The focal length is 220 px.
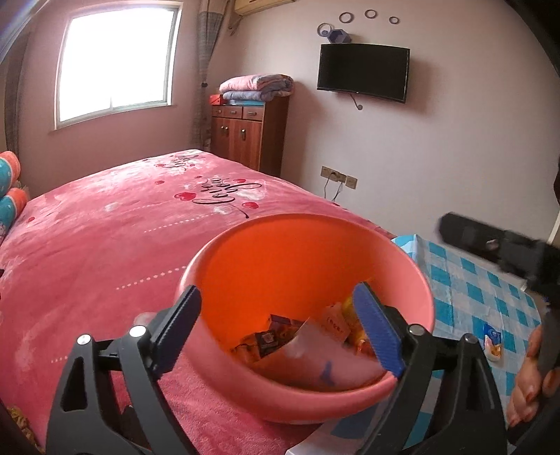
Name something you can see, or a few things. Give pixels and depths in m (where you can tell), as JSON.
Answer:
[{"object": "blue checked cloth", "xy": [473, 284]}, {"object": "pink bed", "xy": [105, 238], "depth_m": 0.503}, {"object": "yellow snack bag", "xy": [354, 326]}]

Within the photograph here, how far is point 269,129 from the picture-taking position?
1.786 metres

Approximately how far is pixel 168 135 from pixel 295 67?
5.189 ft

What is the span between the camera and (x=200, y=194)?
0.798 m

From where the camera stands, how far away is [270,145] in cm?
189.8

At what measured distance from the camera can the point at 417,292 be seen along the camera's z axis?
0.530ft

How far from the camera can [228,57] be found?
6.560 feet

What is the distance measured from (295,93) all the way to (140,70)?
5.869 ft

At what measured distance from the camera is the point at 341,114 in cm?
148.3

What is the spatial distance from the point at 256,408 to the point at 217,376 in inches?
1.06

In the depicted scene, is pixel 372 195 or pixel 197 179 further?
pixel 372 195

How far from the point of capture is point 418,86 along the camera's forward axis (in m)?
0.975

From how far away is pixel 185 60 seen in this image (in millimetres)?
1739

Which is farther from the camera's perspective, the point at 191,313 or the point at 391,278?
the point at 391,278

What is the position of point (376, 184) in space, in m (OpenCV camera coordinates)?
(0.767, -0.338, 1.500)

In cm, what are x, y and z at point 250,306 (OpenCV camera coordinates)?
(-3.2, 9.5, 25.0)

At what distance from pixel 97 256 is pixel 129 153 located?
201.9cm

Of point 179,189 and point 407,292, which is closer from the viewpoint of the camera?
point 407,292
